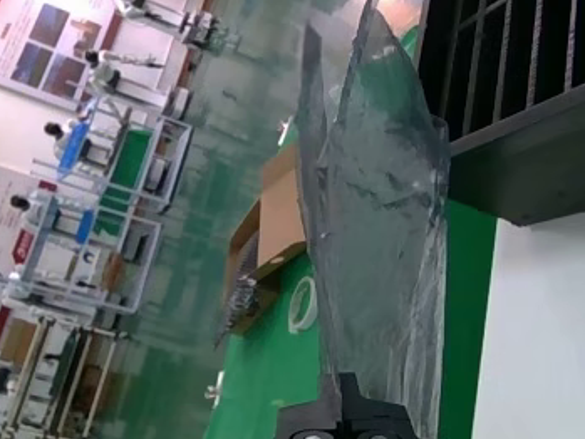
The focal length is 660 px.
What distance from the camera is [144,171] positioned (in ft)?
22.16

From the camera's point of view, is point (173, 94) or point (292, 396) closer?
point (292, 396)

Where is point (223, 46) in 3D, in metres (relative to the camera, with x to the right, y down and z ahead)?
(-0.748, -1.894, 7.067)

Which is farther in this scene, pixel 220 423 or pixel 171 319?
pixel 171 319

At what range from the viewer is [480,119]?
544 mm

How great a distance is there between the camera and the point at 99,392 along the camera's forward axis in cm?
643.4

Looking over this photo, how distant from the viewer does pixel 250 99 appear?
5291 millimetres

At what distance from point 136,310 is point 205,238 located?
1.72 meters

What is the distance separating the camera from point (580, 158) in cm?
48.2

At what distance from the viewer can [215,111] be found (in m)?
6.42

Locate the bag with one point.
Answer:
(376, 210)

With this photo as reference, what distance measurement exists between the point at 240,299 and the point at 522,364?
0.76 metres

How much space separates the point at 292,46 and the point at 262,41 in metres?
0.93

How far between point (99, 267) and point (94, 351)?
81.2 cm

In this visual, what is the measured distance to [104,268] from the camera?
22.193 ft

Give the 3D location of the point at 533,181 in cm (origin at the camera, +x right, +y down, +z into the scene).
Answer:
(19.9, -3.1, 53.7)

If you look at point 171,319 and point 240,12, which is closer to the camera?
point 171,319

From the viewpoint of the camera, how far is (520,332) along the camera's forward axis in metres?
0.60
